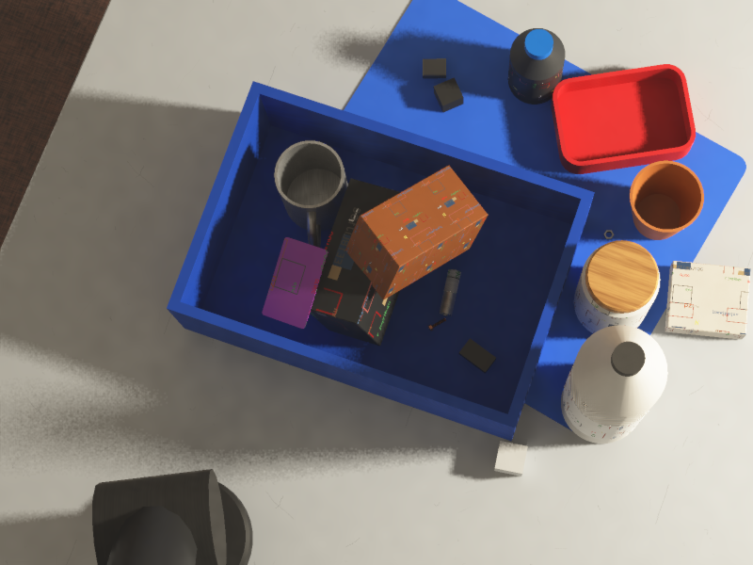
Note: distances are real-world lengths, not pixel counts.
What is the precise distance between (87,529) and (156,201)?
0.371 m

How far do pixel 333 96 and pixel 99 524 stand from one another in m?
0.587

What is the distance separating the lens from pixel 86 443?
188.6 cm

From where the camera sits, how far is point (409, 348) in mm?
1884

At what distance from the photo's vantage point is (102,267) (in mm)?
1925

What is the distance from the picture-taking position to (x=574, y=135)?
192.4 cm

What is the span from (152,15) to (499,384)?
0.583 meters

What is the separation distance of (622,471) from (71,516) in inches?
23.56

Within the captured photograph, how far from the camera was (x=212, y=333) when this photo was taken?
1862 mm

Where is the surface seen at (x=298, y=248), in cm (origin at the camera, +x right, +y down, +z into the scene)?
(-8.1, -3.6, 180.6)

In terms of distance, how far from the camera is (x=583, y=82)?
190.8 centimetres

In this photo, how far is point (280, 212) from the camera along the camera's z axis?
192.2 cm

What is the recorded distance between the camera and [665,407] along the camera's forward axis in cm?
186.3

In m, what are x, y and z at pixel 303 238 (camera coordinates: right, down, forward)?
(-0.081, -0.049, 1.915)
